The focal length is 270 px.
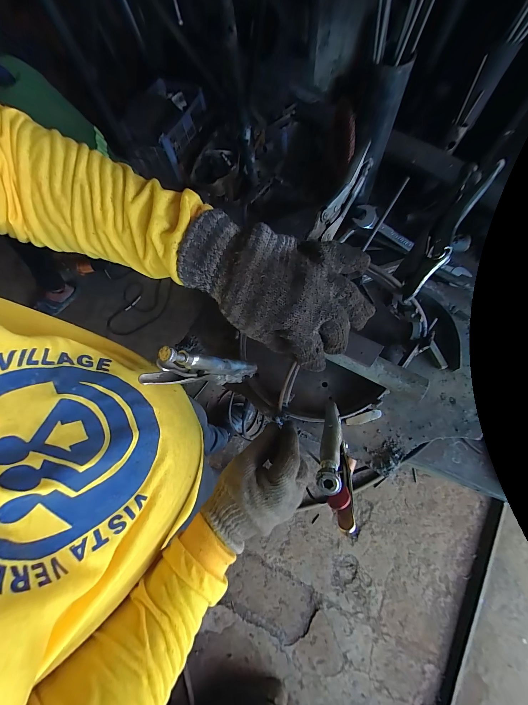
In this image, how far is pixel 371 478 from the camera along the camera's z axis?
3.450ft

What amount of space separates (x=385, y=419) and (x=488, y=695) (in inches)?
49.13

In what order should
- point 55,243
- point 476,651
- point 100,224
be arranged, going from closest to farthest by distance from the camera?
point 100,224
point 55,243
point 476,651

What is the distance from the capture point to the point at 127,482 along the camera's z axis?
22.2cm

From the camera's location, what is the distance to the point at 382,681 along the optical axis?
34.93 inches

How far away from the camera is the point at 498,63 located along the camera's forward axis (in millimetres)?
360

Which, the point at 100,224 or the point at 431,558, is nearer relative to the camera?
the point at 100,224

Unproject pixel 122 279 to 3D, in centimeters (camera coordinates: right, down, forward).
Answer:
(-76.1, -39.4, 143.3)

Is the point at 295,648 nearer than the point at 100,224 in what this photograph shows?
No

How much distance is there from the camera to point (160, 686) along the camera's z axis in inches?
8.69

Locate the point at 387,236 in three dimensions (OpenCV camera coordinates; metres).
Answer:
(0.200, -0.188, 0.433)

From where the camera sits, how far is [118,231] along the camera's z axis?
0.745 ft

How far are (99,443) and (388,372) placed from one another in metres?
0.309

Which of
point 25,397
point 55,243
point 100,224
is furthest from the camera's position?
point 55,243

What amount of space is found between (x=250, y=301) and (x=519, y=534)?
1370 mm

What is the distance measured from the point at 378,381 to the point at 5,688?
1.191 ft

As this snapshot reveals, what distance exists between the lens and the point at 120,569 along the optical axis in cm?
21.5

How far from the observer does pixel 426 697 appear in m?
0.857

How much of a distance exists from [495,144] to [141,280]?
143.9cm

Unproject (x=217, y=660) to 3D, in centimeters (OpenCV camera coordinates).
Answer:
(-16.4, 109.7, 94.9)

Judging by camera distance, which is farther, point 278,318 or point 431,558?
point 431,558

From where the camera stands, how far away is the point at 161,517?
247mm

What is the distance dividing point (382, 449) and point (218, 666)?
1.196 metres
